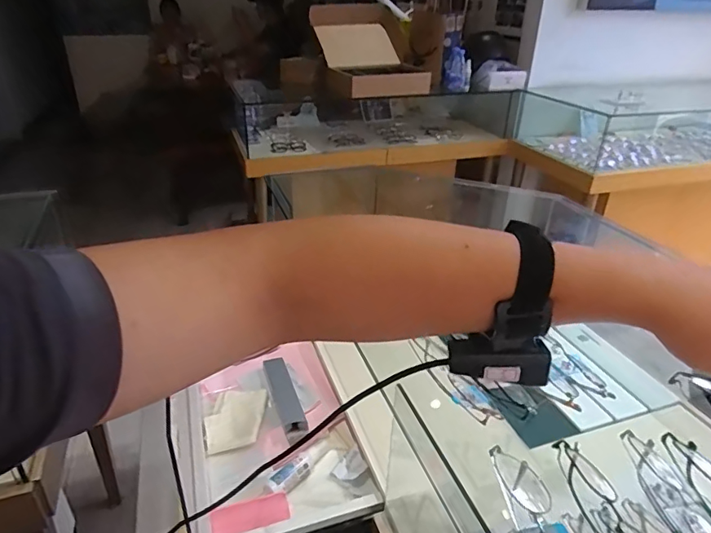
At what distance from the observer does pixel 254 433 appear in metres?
0.763

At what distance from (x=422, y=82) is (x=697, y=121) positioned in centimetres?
132.9

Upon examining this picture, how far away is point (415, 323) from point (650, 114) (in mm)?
2435

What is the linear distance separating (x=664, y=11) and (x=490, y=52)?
712 millimetres

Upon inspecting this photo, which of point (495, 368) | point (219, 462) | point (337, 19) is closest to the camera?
point (495, 368)

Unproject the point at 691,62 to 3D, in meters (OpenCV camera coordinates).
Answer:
(1.459, -0.887, 2.156)

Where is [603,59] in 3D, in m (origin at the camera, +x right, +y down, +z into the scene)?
(1.080, -0.903, 2.152)

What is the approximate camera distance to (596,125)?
220.3 centimetres

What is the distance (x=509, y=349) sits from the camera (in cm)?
33.8

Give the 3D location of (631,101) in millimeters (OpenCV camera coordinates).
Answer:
(1064, -637, 1911)

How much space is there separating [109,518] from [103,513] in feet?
0.075

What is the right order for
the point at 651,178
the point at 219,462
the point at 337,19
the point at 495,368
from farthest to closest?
the point at 337,19
the point at 651,178
the point at 219,462
the point at 495,368

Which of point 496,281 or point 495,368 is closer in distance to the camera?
point 496,281

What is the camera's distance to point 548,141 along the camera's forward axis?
2263 mm

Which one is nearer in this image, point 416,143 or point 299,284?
point 299,284

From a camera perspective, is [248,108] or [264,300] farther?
[248,108]

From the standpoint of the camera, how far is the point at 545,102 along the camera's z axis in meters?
2.224

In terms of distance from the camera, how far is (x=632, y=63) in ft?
7.146

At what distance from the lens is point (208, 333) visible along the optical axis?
278 millimetres

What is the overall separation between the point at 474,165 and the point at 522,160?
220 mm

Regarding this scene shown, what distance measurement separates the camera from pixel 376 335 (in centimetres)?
33.0

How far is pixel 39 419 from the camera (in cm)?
22.7
